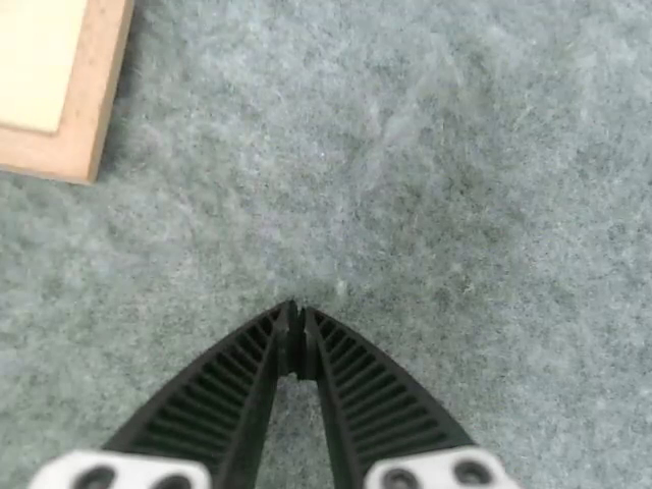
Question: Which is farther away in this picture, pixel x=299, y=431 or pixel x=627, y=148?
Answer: pixel x=627, y=148

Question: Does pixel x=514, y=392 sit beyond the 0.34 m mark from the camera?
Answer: nope

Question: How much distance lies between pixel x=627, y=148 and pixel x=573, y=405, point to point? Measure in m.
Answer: 0.098

